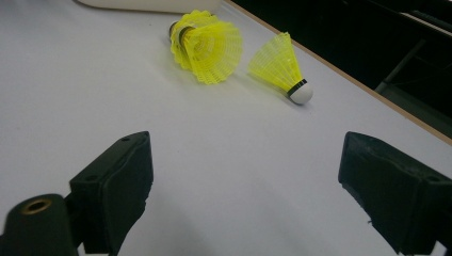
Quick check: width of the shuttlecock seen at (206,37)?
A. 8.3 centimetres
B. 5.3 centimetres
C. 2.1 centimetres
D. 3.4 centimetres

A.

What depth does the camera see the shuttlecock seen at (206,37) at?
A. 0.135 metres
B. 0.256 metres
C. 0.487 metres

B.

